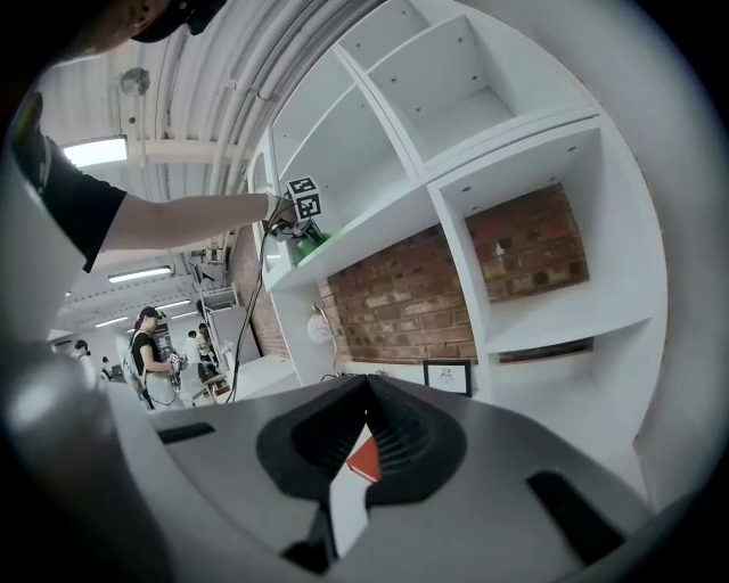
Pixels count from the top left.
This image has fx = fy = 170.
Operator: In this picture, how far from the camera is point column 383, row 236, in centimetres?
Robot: 43.5 centimetres
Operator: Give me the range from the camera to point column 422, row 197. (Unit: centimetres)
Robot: 26.4 centimetres
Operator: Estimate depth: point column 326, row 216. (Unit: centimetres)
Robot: 62.1 centimetres
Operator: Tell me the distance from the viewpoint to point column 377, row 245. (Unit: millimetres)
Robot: 520 millimetres
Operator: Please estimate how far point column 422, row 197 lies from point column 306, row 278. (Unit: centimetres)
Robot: 54.7 centimetres
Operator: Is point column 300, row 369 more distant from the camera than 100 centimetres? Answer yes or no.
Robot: no
